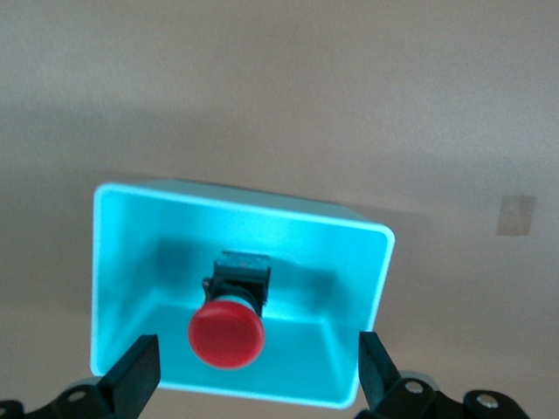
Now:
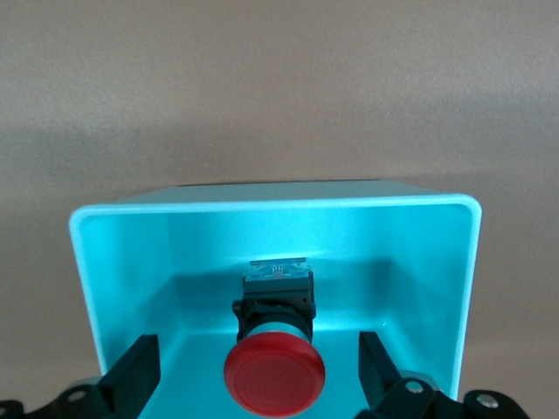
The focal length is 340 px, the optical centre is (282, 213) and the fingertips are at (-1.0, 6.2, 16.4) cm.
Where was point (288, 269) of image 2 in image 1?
[252, 262]
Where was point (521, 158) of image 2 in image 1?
[448, 208]
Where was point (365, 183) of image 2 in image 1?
[325, 205]
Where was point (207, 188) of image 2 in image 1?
[200, 185]
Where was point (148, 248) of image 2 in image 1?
[143, 224]
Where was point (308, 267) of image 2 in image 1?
[268, 263]
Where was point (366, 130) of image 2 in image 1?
[333, 163]
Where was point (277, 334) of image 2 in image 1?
[235, 303]
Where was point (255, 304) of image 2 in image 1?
[221, 281]
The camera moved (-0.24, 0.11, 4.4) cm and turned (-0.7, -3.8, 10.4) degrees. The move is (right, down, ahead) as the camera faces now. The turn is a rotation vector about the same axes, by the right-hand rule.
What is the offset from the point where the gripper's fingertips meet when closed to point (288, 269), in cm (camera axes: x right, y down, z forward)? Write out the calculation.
Match in image 1: (252, 262)
Lens distortion: small, but there's too little parallax to triangulate reliably
Estimated depth ~ 18.1 cm
Right of the camera = (x - centre x) * depth / focal length = (288 - 282) * 18.1 / 340 = 0.3 cm
Down from the camera = (y - centre y) * depth / focal length = (269 - 213) * 18.1 / 340 = 3.0 cm
Offset = (right, down, depth) - fingertips = (0.3, 3.0, 18.1) - (-1.0, 6.2, 16.4) = (1.3, -3.2, 1.7) cm
Would the fingertips close on that exact spot? no
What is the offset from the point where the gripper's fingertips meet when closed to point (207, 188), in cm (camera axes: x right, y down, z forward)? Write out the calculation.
Match in image 1: (200, 185)
Lens distortion: small
Corrected for the turn = (200, 185) rotated by (0.7, 3.8, -10.4) degrees = (219, 194)
Shift in x = 219 - 207 = 12 px
Pixels from centre = 219 - 282 = -63 px
Depth = (focal length * move right - pixels from centre * move ahead) / shift = (340 * (-0.24) - (-63) * 4.4) / 12 = (-81.6 - (-277.2)) / 12 = 195.6 / 12 = 16.3 cm
Right of the camera = (x - centre x) * depth / focal length = (207 - 282) * 16.3 / 340 = -3.6 cm
Down from the camera = (y - centre y) * depth / focal length = (188 - 213) * 16.3 / 340 = -1.2 cm
Offset = (right, down, depth) - fingertips = (-3.6, -1.2, 16.3) - (-1.0, 6.2, 16.4) = (-2.6, -7.4, -0.1) cm
Would the fingertips close on that exact spot? no
